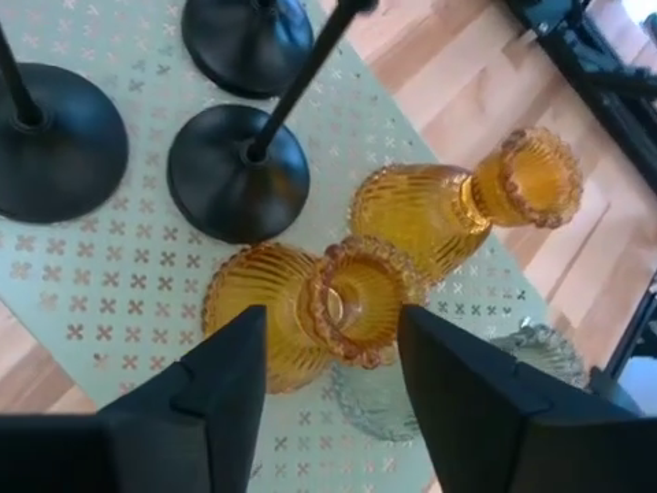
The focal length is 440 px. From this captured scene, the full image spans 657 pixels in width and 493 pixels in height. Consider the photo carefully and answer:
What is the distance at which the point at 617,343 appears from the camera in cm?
52.4

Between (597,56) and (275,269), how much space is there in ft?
1.82

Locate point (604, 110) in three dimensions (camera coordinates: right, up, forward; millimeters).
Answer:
(338, 167, 568)

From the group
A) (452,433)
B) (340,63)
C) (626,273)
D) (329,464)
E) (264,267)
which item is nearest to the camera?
(452,433)

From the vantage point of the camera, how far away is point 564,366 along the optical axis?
0.16 m

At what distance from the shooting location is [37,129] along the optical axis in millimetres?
163

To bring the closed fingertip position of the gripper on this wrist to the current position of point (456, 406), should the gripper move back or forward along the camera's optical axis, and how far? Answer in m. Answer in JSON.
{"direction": "back", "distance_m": 0.032}

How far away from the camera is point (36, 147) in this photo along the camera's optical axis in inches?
6.51

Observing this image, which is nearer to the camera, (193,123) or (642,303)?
(193,123)

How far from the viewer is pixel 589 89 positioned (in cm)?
56.1

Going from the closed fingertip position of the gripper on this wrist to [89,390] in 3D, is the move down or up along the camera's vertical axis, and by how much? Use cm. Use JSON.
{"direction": "down", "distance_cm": 4.0}

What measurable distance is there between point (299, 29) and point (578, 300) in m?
0.44

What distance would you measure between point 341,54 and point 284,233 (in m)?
0.12

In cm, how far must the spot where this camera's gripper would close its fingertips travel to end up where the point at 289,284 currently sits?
7.2

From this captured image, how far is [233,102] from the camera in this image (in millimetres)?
230

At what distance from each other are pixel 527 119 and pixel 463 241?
377mm

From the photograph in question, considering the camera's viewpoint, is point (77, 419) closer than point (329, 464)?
Yes

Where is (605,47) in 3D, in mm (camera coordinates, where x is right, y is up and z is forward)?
(346, 250, 580)

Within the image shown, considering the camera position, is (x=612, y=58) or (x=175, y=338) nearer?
(x=175, y=338)

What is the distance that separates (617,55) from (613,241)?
24.5 centimetres

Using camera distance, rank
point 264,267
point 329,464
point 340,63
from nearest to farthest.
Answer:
point 264,267 < point 329,464 < point 340,63

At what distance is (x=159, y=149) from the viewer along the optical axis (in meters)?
0.21

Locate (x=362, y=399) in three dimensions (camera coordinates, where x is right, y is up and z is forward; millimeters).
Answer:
(17, -79, 230)

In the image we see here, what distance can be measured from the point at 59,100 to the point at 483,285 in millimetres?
244

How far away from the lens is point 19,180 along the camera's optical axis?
16.6 centimetres

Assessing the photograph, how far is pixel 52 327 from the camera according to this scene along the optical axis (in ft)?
0.57

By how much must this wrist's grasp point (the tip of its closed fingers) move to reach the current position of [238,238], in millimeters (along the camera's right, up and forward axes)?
(-45, 24, 101)
